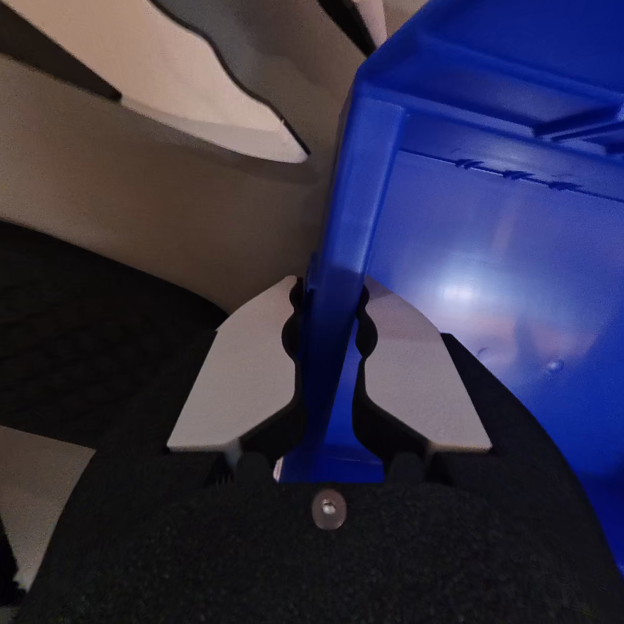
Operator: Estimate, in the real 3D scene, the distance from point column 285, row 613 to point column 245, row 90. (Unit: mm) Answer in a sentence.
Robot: My estimate is 116 mm.
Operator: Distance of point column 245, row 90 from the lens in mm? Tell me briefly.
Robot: 87 mm.
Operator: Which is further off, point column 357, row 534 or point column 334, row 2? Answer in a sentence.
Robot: That would be point column 334, row 2.
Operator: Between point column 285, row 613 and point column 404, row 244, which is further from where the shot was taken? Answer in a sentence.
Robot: Point column 404, row 244 is the more distant one.
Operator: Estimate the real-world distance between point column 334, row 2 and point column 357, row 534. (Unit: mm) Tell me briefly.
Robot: ~124 mm
